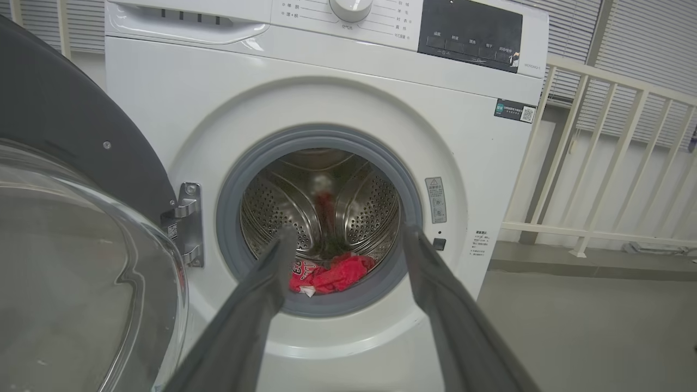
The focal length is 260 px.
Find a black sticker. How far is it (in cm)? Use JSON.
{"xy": [511, 111], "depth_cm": 38.9}
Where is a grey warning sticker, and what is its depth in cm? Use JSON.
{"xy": [436, 200], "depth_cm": 44.3}
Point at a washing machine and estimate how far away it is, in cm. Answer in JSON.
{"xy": [152, 98], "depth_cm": 33.5}
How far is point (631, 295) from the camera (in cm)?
132.8
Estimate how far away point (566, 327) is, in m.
1.040
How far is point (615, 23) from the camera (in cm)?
115.1
